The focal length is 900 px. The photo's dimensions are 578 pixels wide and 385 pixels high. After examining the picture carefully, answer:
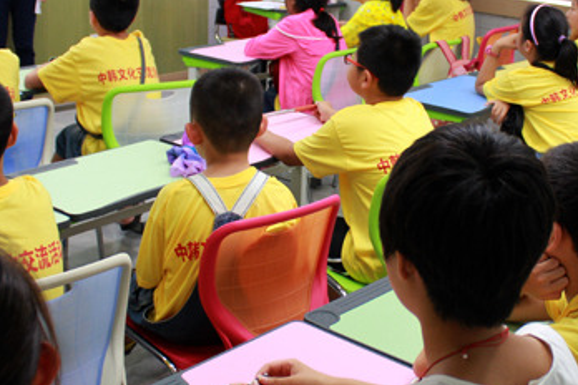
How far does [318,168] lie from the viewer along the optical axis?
2.88 metres

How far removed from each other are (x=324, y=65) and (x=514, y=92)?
35.4 inches

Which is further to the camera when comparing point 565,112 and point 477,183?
point 565,112

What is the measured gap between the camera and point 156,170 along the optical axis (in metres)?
2.93

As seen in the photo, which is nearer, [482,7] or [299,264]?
[299,264]

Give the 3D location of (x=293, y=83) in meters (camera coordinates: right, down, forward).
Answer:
(0.02, -0.58, 4.79)

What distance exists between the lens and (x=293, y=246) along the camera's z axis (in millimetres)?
2196

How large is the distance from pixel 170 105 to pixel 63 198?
3.15 ft

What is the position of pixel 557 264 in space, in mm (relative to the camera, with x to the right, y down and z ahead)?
(493, 133, 1621)

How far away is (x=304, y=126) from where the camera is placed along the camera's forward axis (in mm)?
3493

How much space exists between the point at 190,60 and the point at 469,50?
2.00 m

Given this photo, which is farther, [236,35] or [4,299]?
[236,35]

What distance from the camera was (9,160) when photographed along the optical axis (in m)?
3.35

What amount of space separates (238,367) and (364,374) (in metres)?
0.24

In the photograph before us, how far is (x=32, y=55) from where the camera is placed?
617cm

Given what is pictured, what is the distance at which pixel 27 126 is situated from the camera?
3.26m

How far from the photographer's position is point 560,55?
3862 millimetres

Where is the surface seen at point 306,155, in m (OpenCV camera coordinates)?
(0.06, -0.12, 2.88)

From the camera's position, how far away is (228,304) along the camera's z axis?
2.17 m

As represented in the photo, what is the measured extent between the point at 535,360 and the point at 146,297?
1.48 metres

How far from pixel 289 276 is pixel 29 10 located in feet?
14.5

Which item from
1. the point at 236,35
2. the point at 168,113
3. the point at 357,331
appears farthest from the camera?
the point at 236,35

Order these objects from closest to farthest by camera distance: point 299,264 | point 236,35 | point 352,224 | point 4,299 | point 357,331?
point 4,299 < point 357,331 < point 299,264 < point 352,224 < point 236,35
